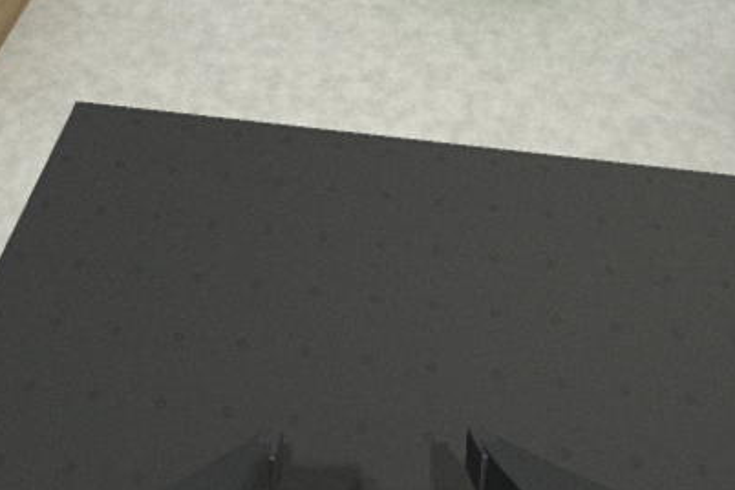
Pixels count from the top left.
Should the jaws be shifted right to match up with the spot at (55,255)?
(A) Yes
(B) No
B
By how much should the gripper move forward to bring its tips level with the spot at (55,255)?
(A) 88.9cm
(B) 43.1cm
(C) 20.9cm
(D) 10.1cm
D
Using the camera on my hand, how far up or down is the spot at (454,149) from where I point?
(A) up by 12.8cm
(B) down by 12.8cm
A
